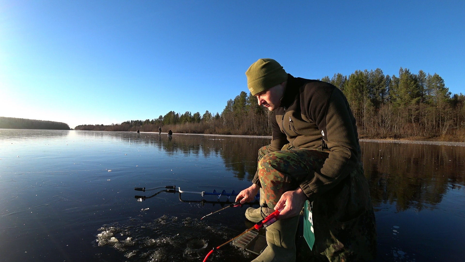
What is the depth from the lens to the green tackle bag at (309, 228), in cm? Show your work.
Opposite edges: (306, 200), (311, 251)
Actual size across the line of sight ≈ 39.1 cm
Size in the image = √((311 − 306)² + (251 − 200)²) = 51 px
Focal length ≈ 210 px
Distance from the camera = focal length × actual size ÷ size in the image = 210 × 39.1 ÷ 51 = 161.0 cm
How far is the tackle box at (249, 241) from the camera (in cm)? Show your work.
Opposite edges: (234, 240), (262, 251)
Actual size across the line of sight ≈ 28.7 cm
Size in the image = √((262 − 234)² + (251 − 240)²) = 30 px
Distance from the camera = focal length × actual size ÷ size in the image = 210 × 28.7 ÷ 30 = 200.9 cm
